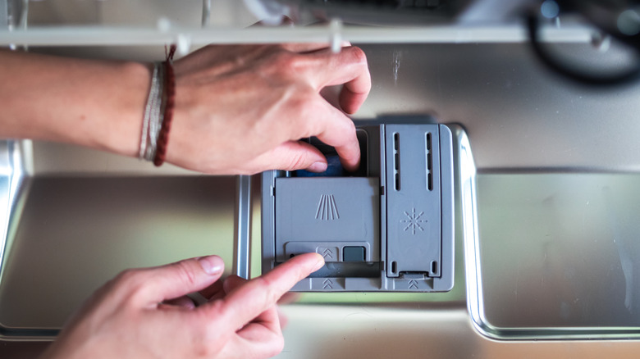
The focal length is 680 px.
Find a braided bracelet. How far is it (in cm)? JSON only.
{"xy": [158, 112], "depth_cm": 46.1}
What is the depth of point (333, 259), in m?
0.563
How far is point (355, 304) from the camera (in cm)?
60.9
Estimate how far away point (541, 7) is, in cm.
40.7
